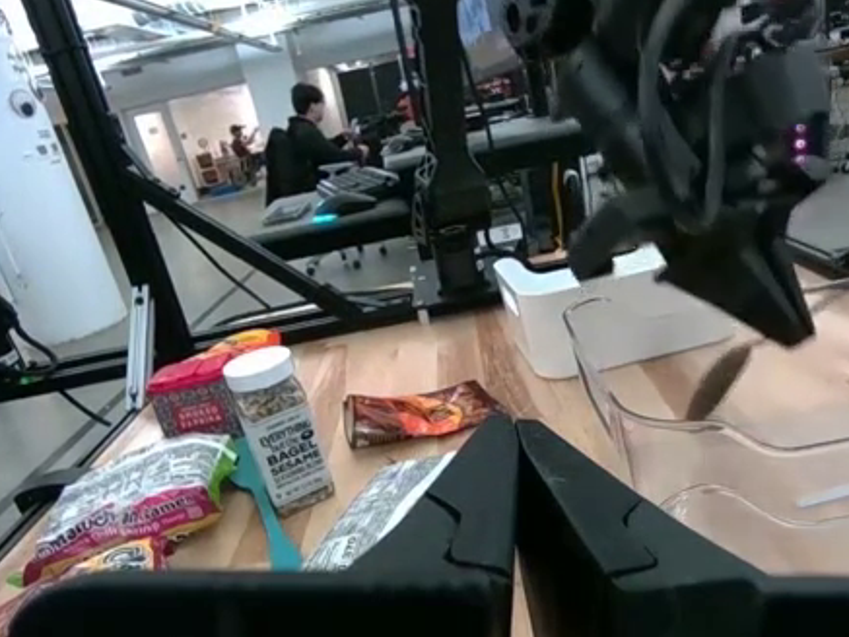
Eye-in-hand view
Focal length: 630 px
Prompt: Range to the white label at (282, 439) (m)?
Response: 0.423 m.

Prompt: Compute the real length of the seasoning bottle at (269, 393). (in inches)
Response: 4.5 in.

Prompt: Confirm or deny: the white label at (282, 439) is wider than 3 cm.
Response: Yes.

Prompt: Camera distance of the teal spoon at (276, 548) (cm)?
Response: 39.9 cm.

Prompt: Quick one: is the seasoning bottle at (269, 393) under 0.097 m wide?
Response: Yes.

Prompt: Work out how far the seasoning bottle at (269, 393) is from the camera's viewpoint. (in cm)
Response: 40.7 cm.

